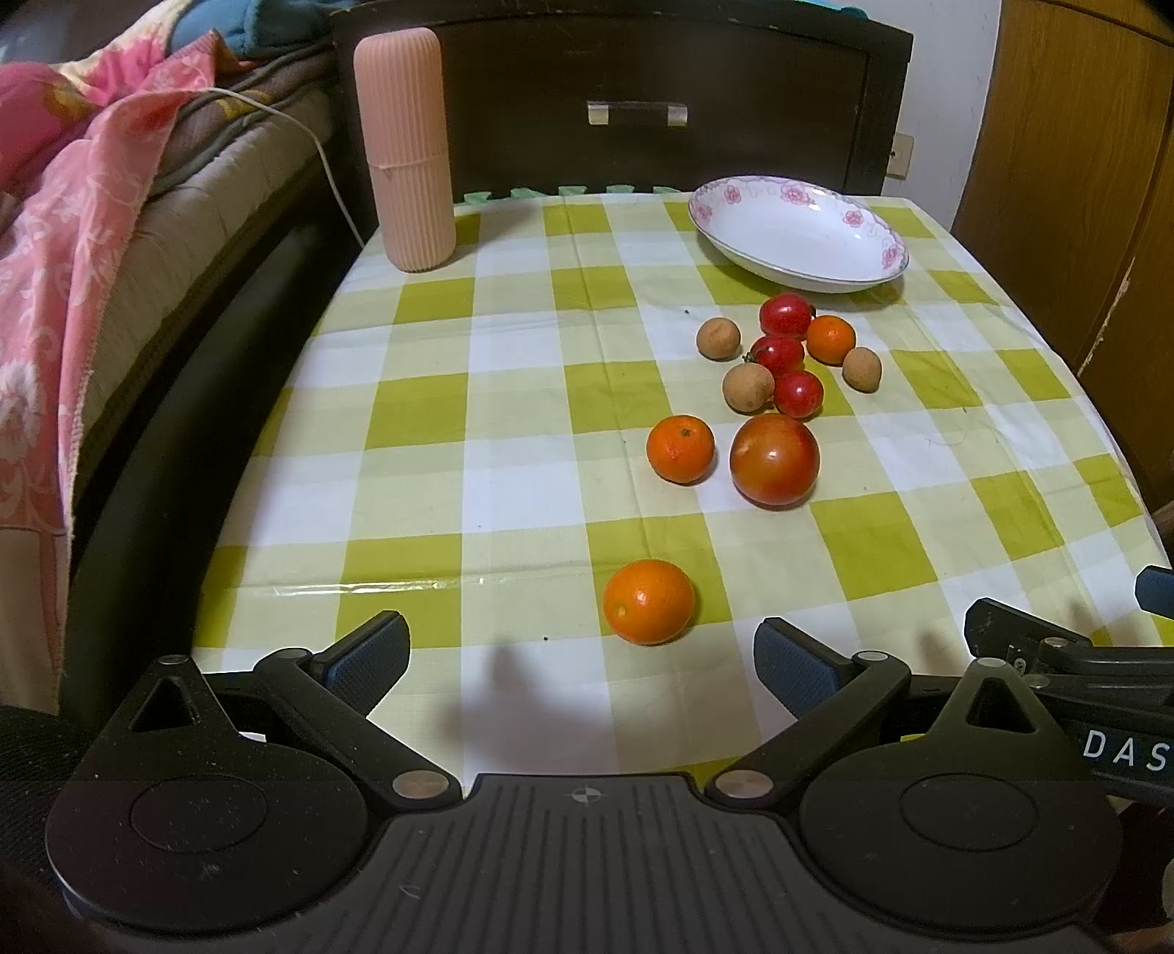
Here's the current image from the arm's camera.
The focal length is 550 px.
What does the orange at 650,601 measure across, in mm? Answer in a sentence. The physical width of the orange at 650,601 comes out to 35 millimeters.
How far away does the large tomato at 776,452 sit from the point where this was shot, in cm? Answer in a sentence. The estimated depth of the large tomato at 776,452 from the camera is 23.7 centimeters.
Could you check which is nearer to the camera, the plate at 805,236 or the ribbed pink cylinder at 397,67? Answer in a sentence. Between the plate at 805,236 and the ribbed pink cylinder at 397,67, the one more in the foreground is the ribbed pink cylinder.
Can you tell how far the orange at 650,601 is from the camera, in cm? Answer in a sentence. The orange at 650,601 appears at a camera distance of 19.9 centimeters.
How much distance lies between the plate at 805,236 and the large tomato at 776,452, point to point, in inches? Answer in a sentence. The segment joining the plate at 805,236 and the large tomato at 776,452 has a length of 11.5 inches.
